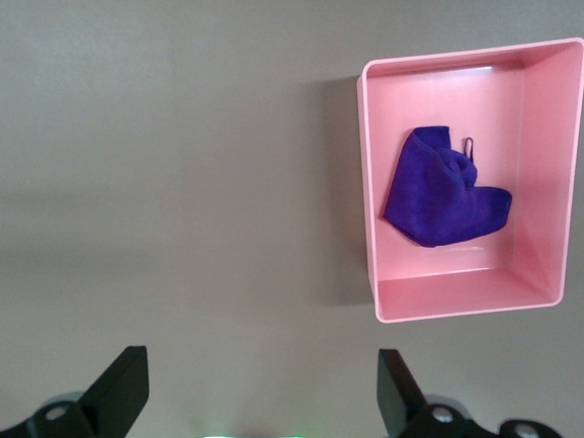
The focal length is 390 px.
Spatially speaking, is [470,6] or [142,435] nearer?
[470,6]

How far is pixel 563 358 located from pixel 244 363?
0.525m

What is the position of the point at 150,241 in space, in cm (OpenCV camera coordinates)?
(-21.0, 3.3, 58.0)

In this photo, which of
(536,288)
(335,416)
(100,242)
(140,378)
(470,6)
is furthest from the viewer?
(335,416)

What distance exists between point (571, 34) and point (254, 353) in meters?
0.637

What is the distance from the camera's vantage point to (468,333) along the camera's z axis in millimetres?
627

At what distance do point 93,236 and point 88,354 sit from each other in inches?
8.21

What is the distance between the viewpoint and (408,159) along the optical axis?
0.533 metres

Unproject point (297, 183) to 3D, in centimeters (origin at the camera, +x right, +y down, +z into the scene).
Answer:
(0.7, -5.0, 55.6)

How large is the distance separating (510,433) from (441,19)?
521 millimetres

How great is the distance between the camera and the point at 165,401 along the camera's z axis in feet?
2.183

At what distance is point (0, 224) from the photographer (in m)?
0.572

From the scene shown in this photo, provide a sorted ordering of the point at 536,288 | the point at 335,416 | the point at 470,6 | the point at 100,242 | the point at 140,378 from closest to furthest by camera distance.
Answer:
1. the point at 140,378
2. the point at 470,6
3. the point at 536,288
4. the point at 100,242
5. the point at 335,416

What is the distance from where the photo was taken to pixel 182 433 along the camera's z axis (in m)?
0.686

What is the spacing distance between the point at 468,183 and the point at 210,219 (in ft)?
1.200

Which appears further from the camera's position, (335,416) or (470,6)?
(335,416)

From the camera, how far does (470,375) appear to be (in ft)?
2.133

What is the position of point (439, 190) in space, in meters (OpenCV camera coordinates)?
(0.198, -0.038, 0.524)

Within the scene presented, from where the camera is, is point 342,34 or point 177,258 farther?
point 177,258

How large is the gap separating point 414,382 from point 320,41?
470mm

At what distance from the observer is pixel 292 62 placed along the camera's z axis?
50.8 centimetres

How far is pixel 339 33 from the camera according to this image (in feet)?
1.636

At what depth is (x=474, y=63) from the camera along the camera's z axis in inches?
19.05
